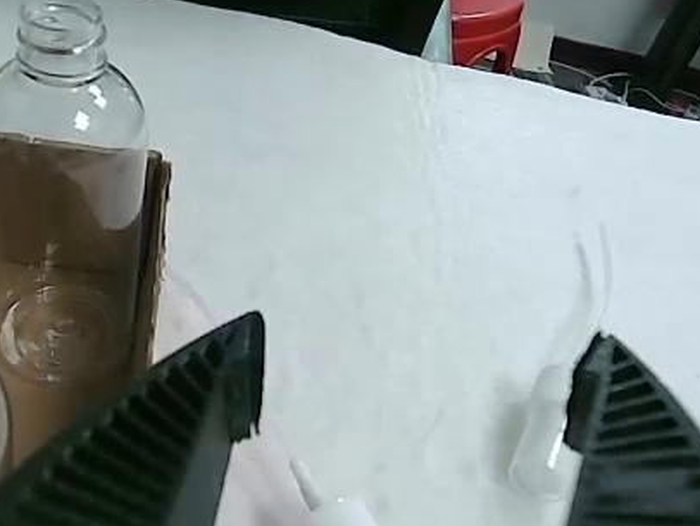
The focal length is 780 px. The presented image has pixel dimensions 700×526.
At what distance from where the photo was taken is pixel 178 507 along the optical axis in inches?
3.59

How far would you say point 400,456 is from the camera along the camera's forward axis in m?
0.241

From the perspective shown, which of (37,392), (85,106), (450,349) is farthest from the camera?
(450,349)

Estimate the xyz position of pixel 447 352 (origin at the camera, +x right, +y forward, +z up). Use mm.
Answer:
(34, 276, -31)

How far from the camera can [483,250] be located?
32.2cm

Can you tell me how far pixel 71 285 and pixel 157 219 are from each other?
0.030 m

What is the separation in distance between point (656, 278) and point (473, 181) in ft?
0.284

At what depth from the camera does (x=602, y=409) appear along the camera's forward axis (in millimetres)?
113

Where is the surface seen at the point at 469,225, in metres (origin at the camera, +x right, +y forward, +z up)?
(0.051, 0.331, 0.016)

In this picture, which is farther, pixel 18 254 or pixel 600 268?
pixel 600 268

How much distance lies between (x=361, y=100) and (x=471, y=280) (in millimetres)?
121

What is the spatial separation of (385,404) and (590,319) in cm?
10.0

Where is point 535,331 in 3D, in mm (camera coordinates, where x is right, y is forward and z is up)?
(69, 295, -25)

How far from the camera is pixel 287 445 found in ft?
0.767

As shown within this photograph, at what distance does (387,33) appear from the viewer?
1.929 ft

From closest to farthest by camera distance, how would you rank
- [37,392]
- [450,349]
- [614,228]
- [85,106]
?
[85,106], [37,392], [450,349], [614,228]

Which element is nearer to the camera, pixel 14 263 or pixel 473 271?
pixel 14 263

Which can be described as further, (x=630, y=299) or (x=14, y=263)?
(x=630, y=299)

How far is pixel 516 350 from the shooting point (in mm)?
285

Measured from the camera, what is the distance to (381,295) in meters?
0.288

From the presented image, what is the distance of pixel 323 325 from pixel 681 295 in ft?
0.520

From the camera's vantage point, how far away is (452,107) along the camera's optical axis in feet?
1.299

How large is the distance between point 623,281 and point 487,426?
109mm
